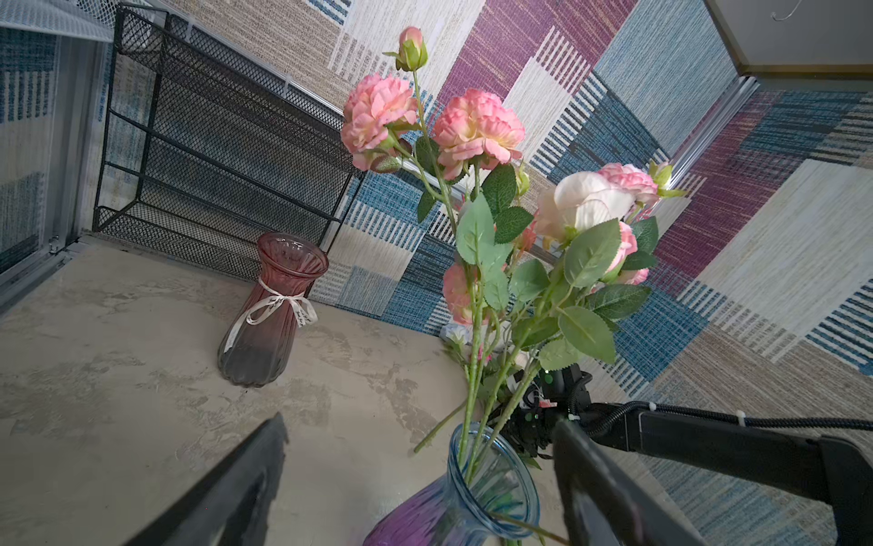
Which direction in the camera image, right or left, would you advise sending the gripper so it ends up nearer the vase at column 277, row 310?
left
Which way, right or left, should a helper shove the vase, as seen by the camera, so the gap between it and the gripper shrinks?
right
